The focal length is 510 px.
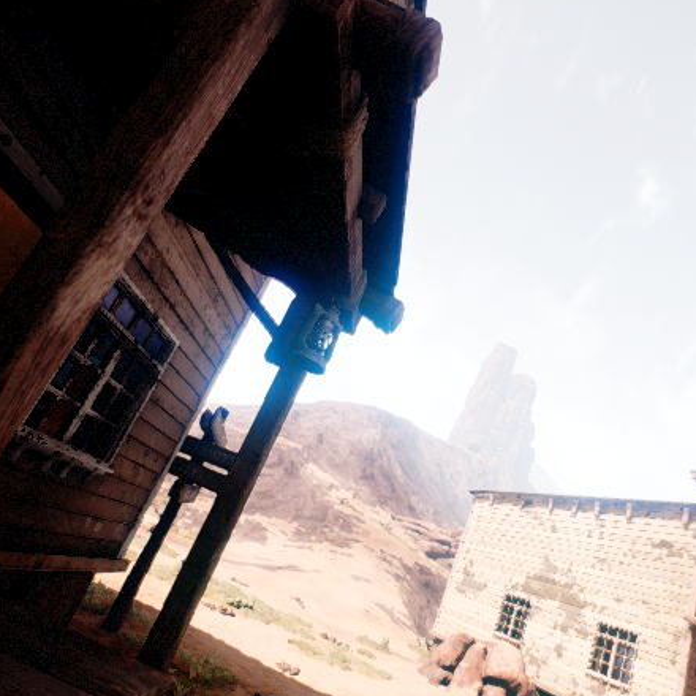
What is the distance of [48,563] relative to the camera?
449 centimetres

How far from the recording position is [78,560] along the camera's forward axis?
194 inches

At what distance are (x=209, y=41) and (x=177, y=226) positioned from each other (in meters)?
3.56

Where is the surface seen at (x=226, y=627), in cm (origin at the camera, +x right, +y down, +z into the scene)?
(-249, 581, 1011)

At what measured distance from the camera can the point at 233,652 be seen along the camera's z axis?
25.9 ft

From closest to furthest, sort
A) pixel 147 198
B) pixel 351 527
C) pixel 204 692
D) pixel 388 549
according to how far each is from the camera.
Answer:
pixel 147 198 → pixel 204 692 → pixel 388 549 → pixel 351 527

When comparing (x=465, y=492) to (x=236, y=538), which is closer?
(x=236, y=538)

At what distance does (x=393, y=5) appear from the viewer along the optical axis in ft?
6.55

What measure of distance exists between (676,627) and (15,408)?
1634 cm

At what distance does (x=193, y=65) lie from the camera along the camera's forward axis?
5.25 ft

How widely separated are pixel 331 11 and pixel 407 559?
37.8 meters

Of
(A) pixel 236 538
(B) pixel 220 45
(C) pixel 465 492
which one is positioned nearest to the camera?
(B) pixel 220 45

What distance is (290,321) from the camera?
12.4 ft

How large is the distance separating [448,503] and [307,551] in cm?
4334

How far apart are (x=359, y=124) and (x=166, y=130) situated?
0.98 metres

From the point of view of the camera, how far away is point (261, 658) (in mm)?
8609

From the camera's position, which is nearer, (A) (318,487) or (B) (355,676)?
(B) (355,676)

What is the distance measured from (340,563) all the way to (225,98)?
31.6 m

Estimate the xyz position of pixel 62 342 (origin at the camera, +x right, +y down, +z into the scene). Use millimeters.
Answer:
(-718, -5, 1333)

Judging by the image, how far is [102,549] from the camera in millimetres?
5466

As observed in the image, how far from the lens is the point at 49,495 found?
14.4ft

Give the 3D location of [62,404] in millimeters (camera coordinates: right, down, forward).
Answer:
(-3591, 750, 6587)

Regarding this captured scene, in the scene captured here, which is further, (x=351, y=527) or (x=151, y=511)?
(x=351, y=527)
